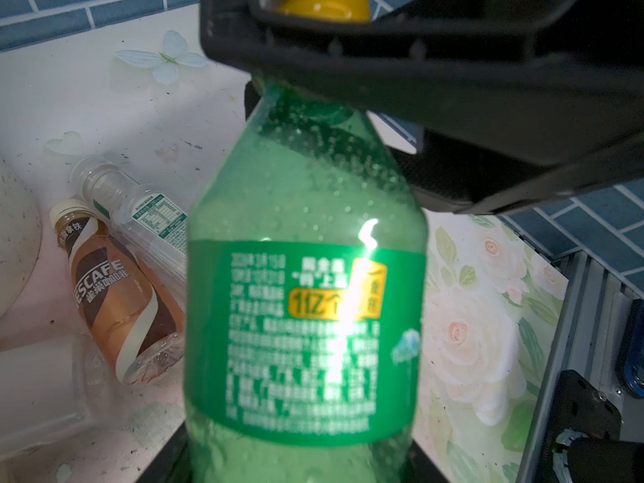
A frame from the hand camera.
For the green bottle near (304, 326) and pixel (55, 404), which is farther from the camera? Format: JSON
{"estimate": "pixel (55, 404)"}
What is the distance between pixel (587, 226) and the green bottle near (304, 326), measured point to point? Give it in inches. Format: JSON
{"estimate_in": 23.0}
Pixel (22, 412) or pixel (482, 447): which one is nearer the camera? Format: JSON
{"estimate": "pixel (22, 412)"}
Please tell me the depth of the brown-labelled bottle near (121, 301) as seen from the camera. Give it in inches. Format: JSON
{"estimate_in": 6.6}
